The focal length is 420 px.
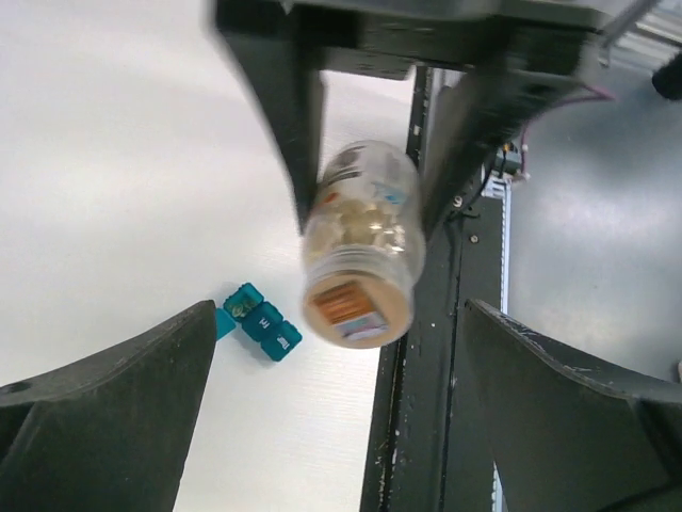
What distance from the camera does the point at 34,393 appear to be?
2.82 inches

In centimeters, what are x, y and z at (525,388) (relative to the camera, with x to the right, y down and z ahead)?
(4.2, 3.0, 9.7)

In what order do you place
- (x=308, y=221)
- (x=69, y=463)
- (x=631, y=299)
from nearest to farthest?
(x=69, y=463) → (x=308, y=221) → (x=631, y=299)

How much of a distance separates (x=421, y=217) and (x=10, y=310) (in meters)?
0.447

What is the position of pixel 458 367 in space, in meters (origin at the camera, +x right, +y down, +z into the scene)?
(0.134, 0.127, 0.490)

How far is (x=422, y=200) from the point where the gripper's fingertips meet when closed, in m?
0.068

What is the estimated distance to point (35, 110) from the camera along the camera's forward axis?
1.583ft

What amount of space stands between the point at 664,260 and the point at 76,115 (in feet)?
2.659

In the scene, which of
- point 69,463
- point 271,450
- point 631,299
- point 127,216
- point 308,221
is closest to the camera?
point 69,463

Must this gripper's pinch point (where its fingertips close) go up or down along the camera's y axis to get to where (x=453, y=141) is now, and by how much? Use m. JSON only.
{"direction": "up", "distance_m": 0.060}

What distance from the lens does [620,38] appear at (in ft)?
2.365

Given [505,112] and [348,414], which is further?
[348,414]

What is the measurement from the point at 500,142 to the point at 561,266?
481mm

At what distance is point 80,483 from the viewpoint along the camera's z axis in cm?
7.3

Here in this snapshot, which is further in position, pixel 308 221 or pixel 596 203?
pixel 596 203

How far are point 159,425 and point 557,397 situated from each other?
92 millimetres

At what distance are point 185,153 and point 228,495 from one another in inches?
15.09

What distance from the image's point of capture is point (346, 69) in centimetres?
18.2

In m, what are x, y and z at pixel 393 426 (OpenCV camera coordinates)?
(0.055, 0.186, 0.464)

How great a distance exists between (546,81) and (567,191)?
565 millimetres

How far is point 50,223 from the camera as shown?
450 mm

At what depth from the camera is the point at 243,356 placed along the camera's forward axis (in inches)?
17.75

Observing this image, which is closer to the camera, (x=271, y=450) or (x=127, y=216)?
(x=271, y=450)

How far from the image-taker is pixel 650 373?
540mm

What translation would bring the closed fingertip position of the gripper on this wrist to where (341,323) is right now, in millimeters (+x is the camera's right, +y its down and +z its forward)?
(1, 6, 4)

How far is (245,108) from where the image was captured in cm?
53.7

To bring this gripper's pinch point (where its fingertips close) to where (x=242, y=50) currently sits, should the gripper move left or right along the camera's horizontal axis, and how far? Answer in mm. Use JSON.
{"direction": "left", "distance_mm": 27}
